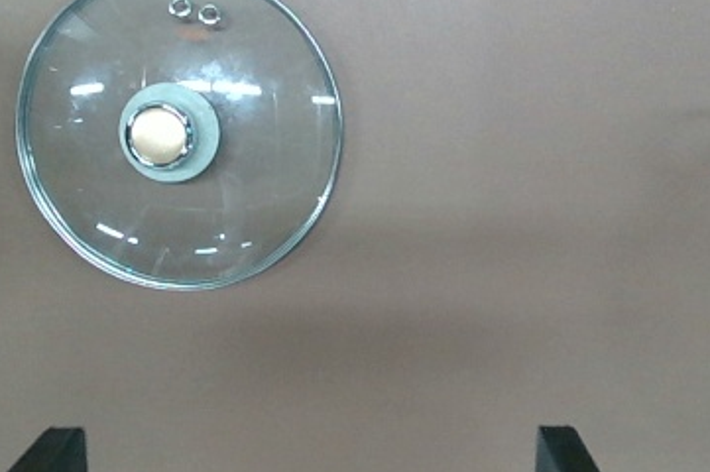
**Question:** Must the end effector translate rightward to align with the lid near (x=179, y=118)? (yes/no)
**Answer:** No

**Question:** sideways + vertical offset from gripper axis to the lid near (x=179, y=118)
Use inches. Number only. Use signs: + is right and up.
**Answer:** (-4.3, 2.2)

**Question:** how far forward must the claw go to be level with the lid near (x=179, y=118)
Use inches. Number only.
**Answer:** 13.6

